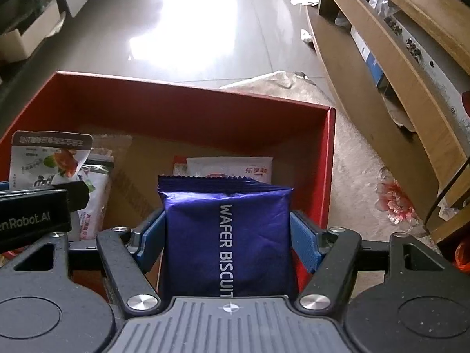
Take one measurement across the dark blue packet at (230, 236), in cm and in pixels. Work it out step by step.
True span ≈ 5.4 cm
Opposite edges: (166, 236), (290, 237)
Span in pixels = √((290 - 166)² + (237 - 236)²) = 124 px
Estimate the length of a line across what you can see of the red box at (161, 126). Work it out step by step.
True span ≈ 10.2 cm
Opposite edges: (151, 203), (167, 83)
Span in pixels = √((167 - 151)² + (203 - 83)²) = 121 px
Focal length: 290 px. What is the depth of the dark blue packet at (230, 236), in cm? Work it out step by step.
Distance = focal length × true span / span in pixels = 290 × 5.4 / 124 = 12.6 cm
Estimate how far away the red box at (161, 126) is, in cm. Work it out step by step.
Distance = focal length × true span / span in pixels = 290 × 10.2 / 121 = 24.4 cm
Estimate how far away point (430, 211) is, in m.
0.237
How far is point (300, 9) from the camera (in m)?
1.044
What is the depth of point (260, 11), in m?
1.031
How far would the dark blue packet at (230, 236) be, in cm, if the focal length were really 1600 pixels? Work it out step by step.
Distance = focal length × true span / span in pixels = 1600 × 5.4 / 124 = 69.7 cm
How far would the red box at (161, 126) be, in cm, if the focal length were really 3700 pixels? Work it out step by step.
Distance = focal length × true span / span in pixels = 3700 × 10.2 / 121 = 311.9 cm
